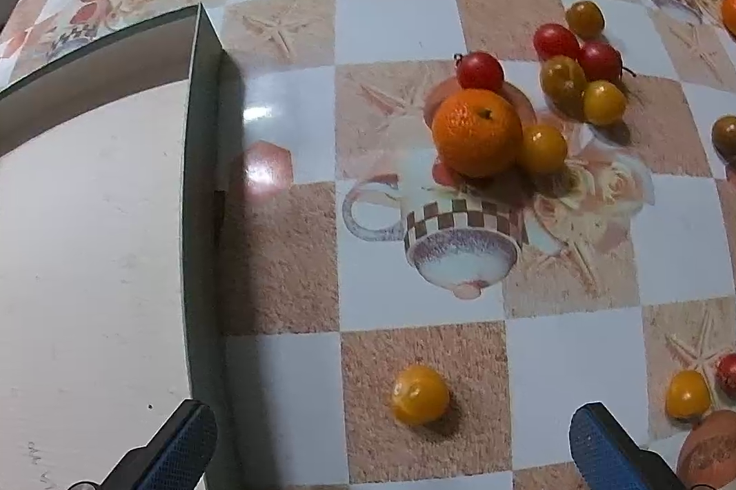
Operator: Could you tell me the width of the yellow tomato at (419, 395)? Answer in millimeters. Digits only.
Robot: 23
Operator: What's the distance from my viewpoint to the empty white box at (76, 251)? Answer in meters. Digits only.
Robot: 0.170
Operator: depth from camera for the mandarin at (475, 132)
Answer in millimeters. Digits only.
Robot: 151
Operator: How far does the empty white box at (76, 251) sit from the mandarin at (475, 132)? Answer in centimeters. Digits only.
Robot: 19.4
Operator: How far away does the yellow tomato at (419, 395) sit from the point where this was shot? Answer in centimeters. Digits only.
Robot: 14.5
